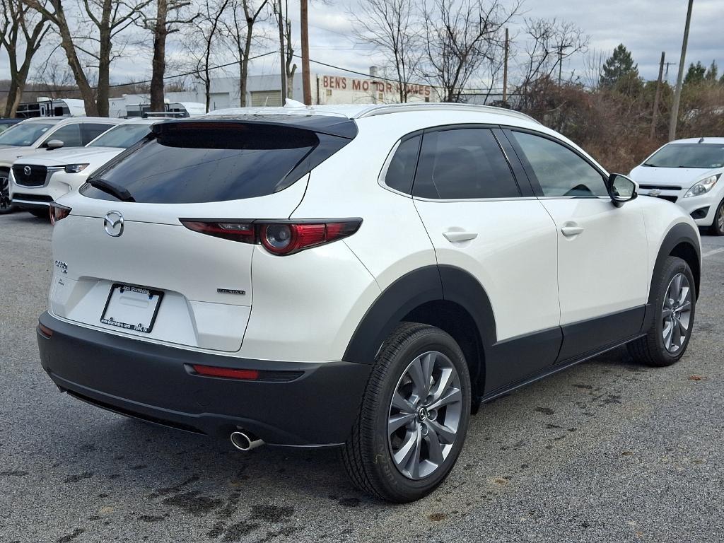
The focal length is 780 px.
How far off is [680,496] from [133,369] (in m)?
2.42

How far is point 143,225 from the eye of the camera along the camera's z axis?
3.19 metres

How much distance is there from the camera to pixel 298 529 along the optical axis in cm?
316

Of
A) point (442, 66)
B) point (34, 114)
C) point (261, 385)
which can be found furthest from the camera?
point (34, 114)

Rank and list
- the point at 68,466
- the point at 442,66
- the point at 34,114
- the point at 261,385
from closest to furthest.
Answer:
the point at 261,385, the point at 68,466, the point at 442,66, the point at 34,114

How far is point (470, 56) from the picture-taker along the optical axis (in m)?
24.3

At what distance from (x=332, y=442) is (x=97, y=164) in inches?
436

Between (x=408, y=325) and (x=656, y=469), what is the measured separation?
4.72 feet

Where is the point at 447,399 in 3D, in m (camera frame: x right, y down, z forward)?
(0.39, 0.58, 3.53)

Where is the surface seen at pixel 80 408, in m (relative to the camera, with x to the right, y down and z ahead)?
(-1.68, 0.81, 4.62)

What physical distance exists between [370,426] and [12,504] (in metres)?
1.62

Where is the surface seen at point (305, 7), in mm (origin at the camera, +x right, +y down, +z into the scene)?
(-1810, -8399, 24656)

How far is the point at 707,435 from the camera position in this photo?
413 cm

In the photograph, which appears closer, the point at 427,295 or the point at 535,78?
the point at 427,295

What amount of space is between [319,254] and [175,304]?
0.65 metres

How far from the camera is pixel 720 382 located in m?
5.05

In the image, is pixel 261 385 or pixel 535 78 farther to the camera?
pixel 535 78

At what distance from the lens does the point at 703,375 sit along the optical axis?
523 cm

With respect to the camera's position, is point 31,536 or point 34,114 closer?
point 31,536

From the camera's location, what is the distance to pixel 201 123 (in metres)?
3.52

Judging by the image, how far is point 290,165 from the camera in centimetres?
317

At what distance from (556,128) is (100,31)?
57.5ft

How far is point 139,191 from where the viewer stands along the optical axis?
11.1 ft
